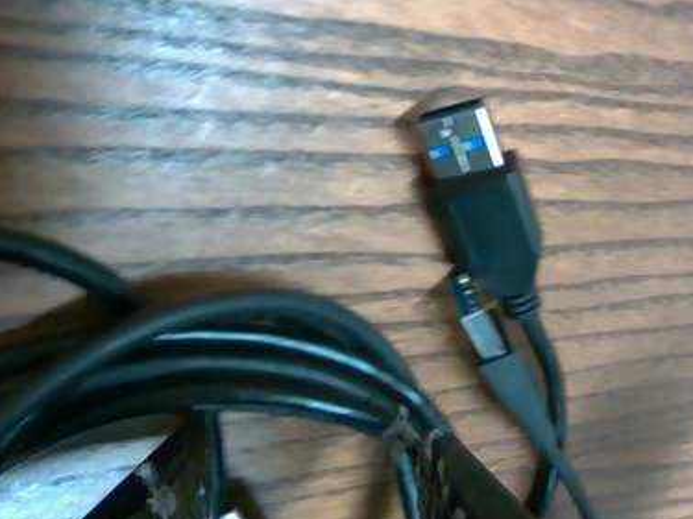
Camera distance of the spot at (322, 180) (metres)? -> 0.104 m
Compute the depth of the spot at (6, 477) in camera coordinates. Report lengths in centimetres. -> 9.1 cm
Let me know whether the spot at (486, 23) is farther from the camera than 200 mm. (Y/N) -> N
